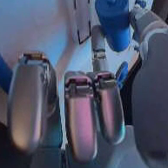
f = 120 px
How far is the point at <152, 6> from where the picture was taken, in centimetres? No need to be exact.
27 centimetres from the camera.
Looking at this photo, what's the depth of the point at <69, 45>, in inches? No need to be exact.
It's about 6 inches away.
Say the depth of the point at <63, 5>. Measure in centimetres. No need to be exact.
I'd say 10 centimetres.
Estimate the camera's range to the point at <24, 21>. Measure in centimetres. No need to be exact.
Around 9 centimetres.
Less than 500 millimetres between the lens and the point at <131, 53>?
yes
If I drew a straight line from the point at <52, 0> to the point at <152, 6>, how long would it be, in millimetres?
It's about 316 millimetres.
